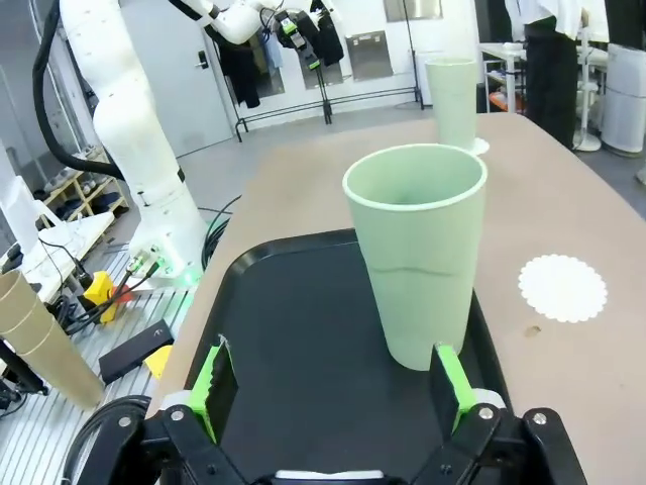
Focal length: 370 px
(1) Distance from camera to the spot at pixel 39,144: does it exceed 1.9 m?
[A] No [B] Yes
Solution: [B]
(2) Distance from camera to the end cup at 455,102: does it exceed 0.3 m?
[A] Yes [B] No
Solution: [A]
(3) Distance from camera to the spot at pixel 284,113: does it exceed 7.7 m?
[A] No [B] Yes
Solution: [A]
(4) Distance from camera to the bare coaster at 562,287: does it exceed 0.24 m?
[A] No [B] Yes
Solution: [B]
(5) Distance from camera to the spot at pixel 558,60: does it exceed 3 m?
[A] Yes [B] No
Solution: [B]
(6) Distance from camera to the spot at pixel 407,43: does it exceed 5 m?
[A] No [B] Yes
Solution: [A]
